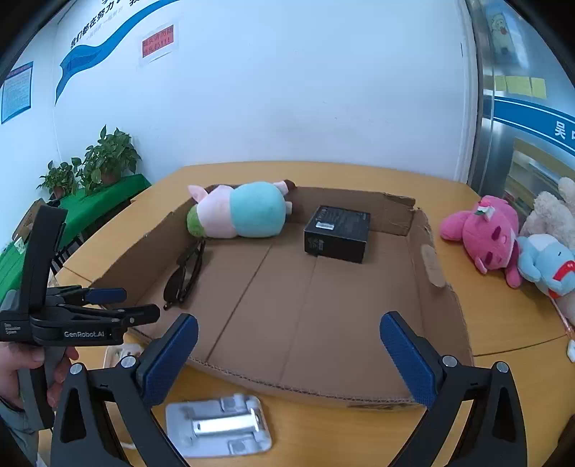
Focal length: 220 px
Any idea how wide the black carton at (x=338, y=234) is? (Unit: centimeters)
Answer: 9.9 centimeters
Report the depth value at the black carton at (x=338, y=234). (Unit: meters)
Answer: 0.328 meters
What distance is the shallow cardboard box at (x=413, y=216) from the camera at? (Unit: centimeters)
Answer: 36.5 centimeters
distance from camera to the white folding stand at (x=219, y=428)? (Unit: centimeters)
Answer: 14.5 centimeters
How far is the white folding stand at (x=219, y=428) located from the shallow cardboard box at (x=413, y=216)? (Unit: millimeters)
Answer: 436 millimeters
